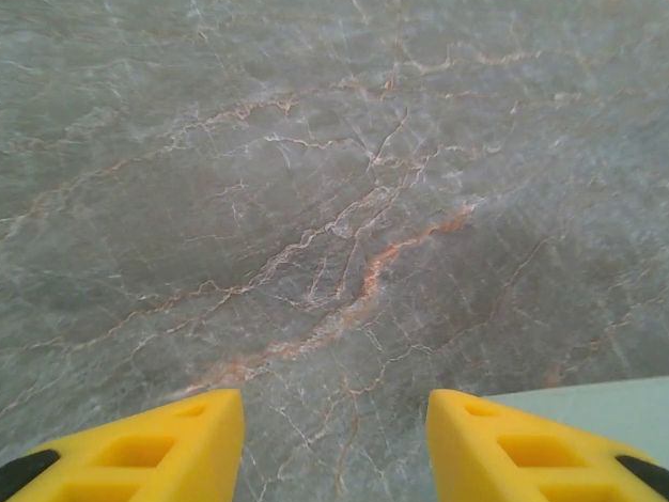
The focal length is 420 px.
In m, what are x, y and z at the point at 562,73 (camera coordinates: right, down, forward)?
(0.174, -0.136, 0.320)

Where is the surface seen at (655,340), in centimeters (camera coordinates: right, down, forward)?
(20.1, 5.6, 26.2)

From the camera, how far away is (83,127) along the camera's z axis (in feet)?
0.557

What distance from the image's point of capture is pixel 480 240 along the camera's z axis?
9.16 inches

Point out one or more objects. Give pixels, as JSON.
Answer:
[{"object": "paper box", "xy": [623, 396]}]

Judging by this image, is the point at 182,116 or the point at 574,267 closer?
the point at 182,116

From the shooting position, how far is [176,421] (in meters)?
0.074

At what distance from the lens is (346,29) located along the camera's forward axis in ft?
0.808

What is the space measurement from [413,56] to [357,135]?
0.260 ft

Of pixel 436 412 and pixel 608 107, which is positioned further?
pixel 608 107

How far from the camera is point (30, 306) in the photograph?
0.470 ft

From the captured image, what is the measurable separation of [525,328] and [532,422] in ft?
0.546

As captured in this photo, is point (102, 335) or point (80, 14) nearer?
point (102, 335)

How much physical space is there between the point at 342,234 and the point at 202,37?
119mm

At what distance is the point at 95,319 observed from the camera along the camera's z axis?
15.0 cm

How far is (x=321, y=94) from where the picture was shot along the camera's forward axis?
0.223 metres

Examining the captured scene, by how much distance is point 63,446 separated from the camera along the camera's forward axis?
6.5 cm

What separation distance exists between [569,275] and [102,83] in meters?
0.266
